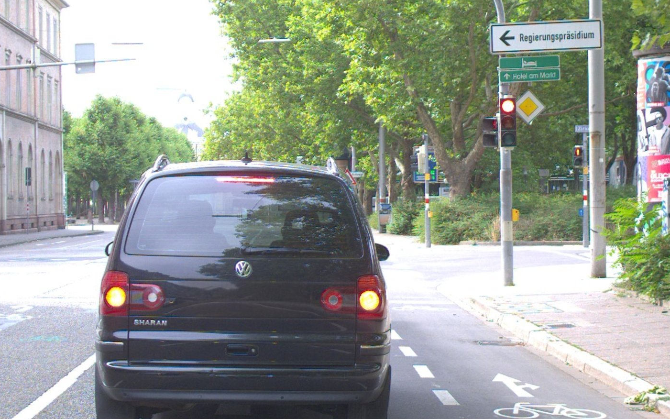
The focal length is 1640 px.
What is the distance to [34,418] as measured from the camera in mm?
11107

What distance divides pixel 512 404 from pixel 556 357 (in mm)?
4132

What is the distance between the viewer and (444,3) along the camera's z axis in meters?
54.9

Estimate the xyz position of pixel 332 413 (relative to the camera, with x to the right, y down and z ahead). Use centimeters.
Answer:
(-1, 124, 999)

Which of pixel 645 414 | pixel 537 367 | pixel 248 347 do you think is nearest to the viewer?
pixel 248 347

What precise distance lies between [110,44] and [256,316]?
40.4 m

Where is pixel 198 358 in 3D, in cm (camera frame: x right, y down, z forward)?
(-75, 81, 901)

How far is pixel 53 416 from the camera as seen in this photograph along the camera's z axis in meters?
11.2

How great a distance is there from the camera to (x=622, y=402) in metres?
12.7

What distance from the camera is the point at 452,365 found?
15130 mm

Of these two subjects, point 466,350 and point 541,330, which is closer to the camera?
point 466,350

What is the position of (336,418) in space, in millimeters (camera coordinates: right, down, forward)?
(10, 1264, 9988)

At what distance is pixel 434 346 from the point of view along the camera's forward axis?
17.3 m

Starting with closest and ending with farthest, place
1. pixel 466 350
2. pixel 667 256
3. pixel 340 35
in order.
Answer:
1. pixel 466 350
2. pixel 667 256
3. pixel 340 35

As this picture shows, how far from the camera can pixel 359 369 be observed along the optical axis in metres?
9.04

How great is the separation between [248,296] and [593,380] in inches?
237

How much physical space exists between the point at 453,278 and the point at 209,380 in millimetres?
21890

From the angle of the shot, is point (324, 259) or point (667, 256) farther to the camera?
point (667, 256)

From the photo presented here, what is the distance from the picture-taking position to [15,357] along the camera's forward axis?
1542 centimetres

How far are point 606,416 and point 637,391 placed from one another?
144 centimetres

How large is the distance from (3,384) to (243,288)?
4749 mm

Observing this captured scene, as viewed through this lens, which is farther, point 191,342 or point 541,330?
point 541,330

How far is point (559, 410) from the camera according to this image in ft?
39.3
